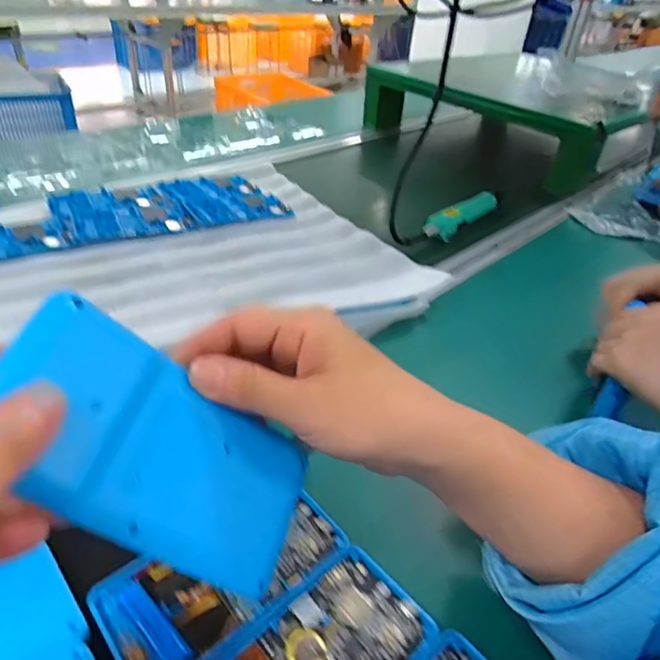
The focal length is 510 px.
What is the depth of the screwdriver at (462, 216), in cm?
78.6
